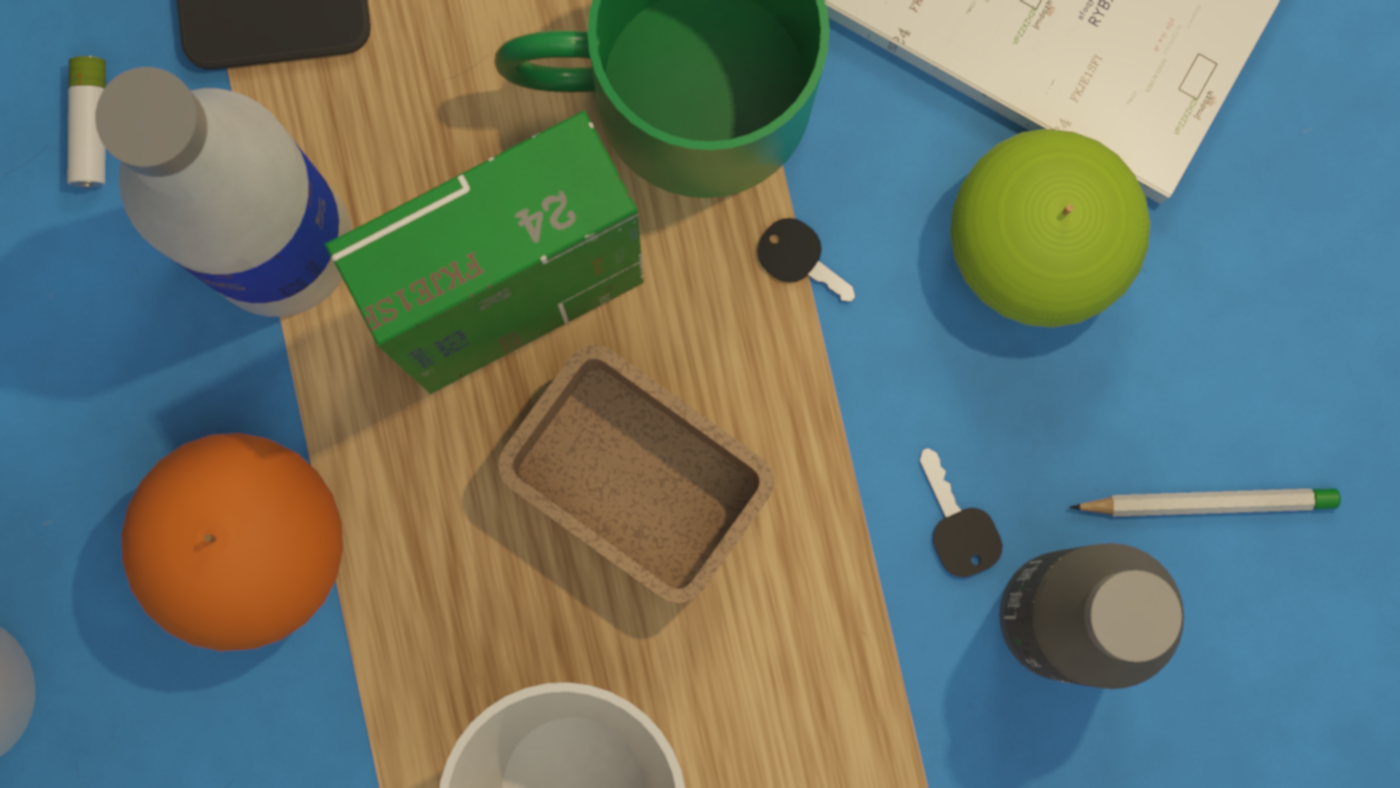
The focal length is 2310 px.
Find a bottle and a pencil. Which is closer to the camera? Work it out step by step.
Bottle: at (222, 191), depth ≈ 73.9 cm
Pencil: at (1215, 502), depth ≈ 90.2 cm
Depths: 73.9 < 90.2
Answer: bottle
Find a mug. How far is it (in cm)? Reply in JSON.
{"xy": [689, 84], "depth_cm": 91.8}
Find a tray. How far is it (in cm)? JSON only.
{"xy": [636, 473], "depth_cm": 90.4}
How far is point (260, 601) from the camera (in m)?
0.83
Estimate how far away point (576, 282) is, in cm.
82.6
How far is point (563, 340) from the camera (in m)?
0.91
